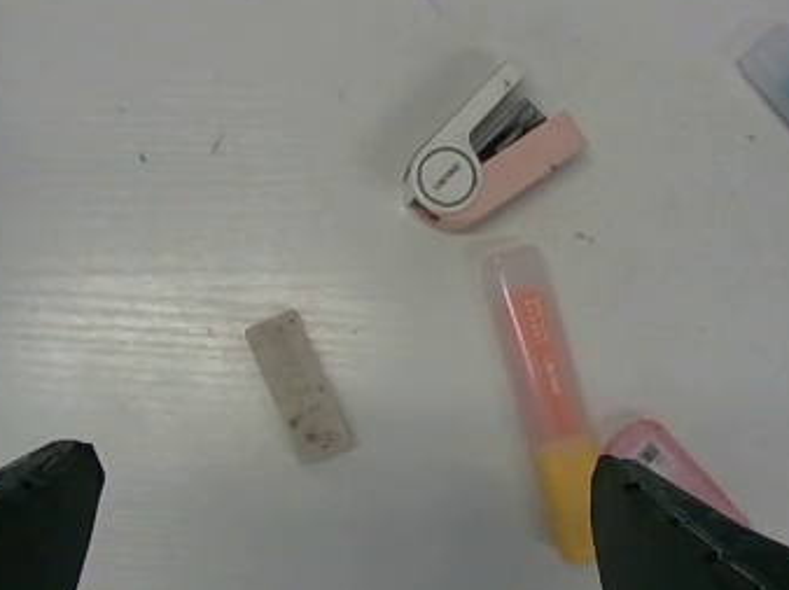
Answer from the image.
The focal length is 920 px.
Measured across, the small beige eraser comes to 0.020 m.
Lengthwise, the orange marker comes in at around 0.116 m.
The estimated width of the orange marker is 0.022 m.
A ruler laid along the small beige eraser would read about 0.054 m.
